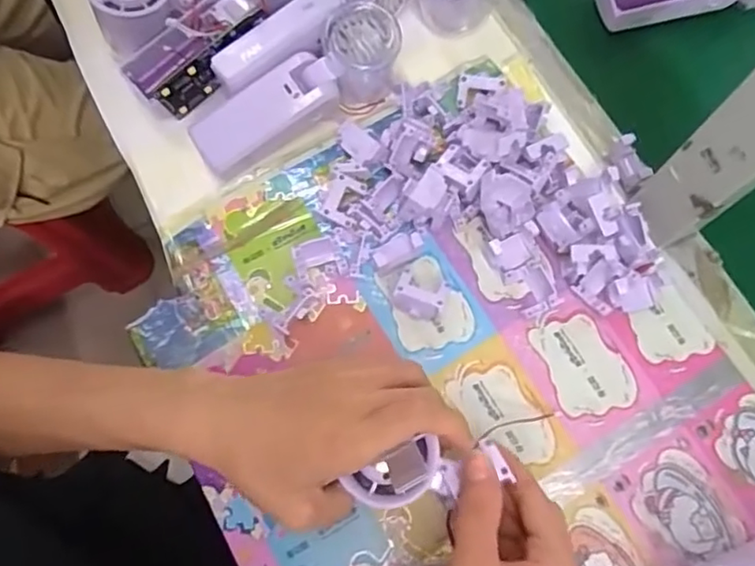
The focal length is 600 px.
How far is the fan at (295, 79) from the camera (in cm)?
44.2
